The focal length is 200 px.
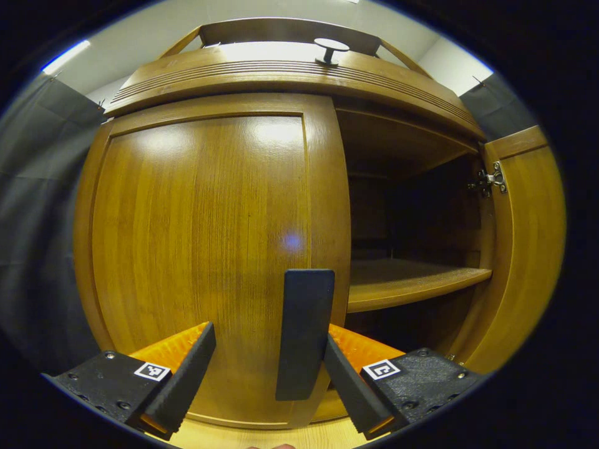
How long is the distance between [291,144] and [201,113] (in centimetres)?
9.6

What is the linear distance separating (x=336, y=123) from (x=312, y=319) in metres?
0.19

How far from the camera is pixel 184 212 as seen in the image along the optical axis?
0.14 meters

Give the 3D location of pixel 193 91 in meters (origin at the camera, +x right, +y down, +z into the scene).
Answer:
(-0.103, -0.165, 0.145)

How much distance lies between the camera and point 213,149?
149 mm

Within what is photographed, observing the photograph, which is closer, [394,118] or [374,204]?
[394,118]

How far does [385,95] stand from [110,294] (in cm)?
38.1

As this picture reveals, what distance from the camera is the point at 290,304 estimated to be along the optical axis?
0.12 metres

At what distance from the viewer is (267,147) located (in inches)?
6.17

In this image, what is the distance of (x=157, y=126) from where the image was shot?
140mm

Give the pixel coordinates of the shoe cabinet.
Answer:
[267, 82]

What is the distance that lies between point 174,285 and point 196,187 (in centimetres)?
9.5

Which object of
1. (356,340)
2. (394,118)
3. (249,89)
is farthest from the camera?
(394,118)

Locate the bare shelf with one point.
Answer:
(416, 283)

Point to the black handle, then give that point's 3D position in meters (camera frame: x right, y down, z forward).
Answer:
(304, 333), at (0.007, 0.081, 0.114)

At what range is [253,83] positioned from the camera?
15.2 centimetres

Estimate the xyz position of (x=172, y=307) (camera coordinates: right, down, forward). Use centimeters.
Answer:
(-10.4, 8.0, 12.9)

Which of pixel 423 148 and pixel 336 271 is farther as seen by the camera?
pixel 423 148

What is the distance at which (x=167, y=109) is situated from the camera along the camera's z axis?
0.463ft

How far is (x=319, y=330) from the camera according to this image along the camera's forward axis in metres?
0.12
